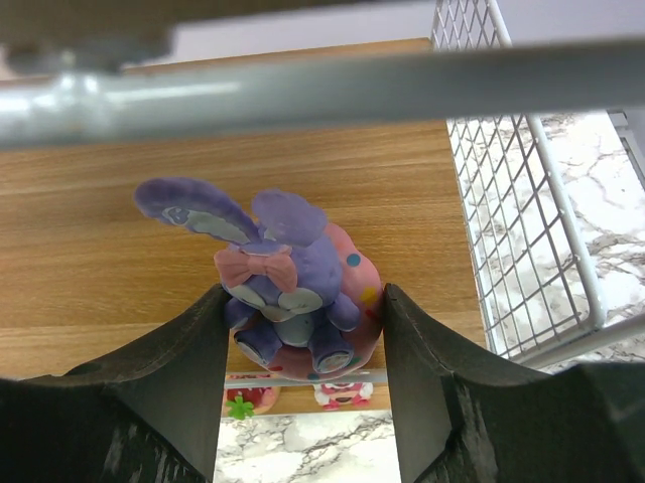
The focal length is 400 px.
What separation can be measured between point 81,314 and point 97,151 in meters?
0.097

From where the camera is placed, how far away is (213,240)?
191 mm

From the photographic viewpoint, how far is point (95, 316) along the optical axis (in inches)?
7.12

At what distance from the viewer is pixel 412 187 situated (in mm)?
192

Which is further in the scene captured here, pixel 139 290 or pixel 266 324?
pixel 139 290

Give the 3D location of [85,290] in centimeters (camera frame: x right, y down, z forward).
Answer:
(-11.5, 2.2, 18.7)

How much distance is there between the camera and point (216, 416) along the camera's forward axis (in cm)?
11.5

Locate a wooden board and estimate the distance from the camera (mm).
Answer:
[101,292], 186 mm

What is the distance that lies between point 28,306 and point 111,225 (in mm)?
53

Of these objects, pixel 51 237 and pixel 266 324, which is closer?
pixel 266 324

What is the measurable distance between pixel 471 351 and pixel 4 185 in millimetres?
259

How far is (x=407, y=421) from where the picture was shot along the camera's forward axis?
0.101m

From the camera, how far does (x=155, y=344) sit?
0.298ft

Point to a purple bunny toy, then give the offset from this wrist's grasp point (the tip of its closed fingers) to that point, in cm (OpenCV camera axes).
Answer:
[292, 272], offset (-0.3, -1.2, -3.9)

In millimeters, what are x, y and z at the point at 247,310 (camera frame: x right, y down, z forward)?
(-25, 22, 129)

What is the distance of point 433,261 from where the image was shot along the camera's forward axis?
17.5cm

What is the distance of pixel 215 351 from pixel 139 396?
0.153 feet

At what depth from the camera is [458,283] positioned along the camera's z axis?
17.0cm

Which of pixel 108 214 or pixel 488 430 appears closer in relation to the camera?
pixel 488 430
